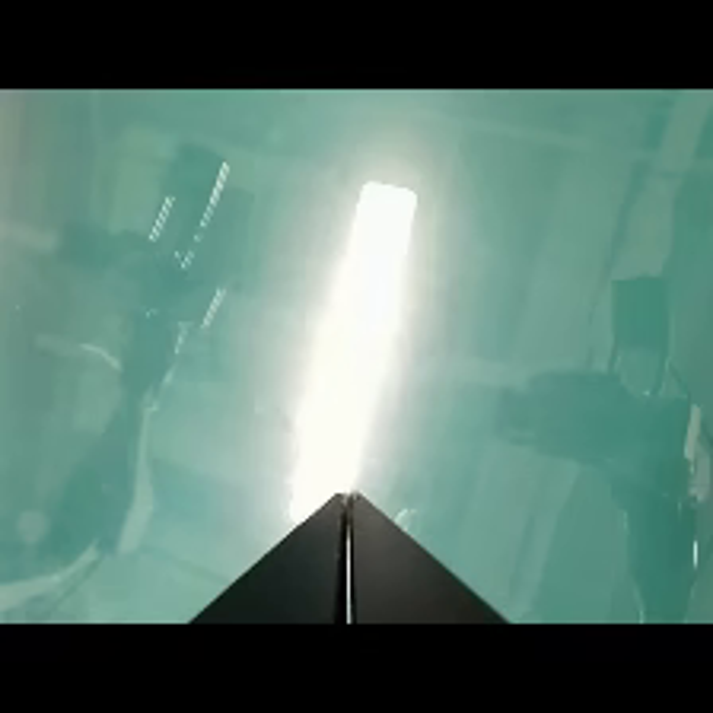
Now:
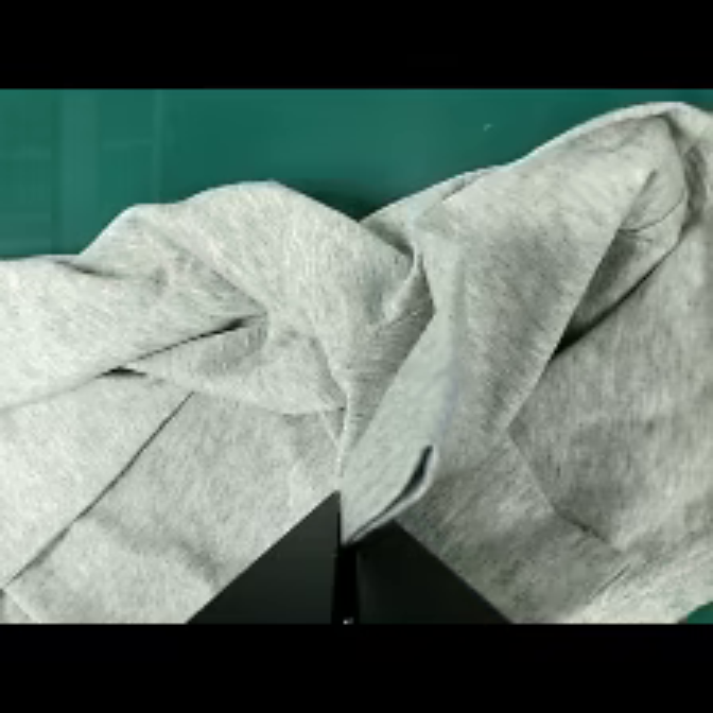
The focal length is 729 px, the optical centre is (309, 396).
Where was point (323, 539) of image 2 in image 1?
on the gripper
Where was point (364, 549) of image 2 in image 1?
on the gripper
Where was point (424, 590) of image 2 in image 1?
on the gripper
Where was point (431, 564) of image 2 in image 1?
on the gripper
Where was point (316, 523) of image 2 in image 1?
on the gripper
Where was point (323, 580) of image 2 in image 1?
on the gripper
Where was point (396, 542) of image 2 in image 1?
on the gripper
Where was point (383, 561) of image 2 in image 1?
on the gripper
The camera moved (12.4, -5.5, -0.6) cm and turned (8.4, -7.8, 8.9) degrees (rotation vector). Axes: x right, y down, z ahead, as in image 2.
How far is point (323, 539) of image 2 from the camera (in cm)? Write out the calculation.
Same point in image 1: it moves with the camera, so can't triangulate
Depth by eye ≈ 13.8 cm
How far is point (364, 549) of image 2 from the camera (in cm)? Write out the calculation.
Same point in image 1: it moves with the camera, so can't triangulate
Depth by eye ≈ 13.5 cm
